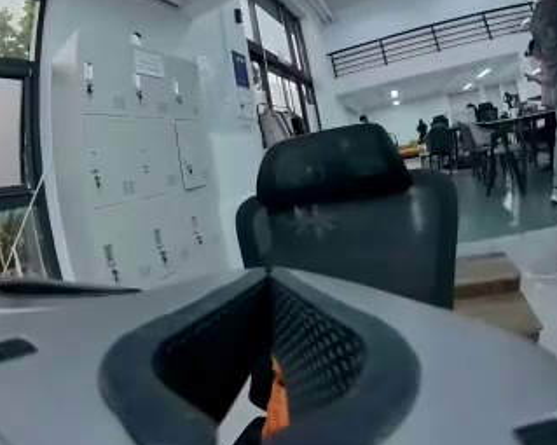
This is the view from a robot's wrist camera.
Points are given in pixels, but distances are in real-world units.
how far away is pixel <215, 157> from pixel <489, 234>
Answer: Around 6.5 ft.
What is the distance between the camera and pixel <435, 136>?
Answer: Around 11.7 ft.
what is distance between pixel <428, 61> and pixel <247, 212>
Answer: Around 16.3 ft.
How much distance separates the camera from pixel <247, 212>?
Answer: Around 2.3 ft.
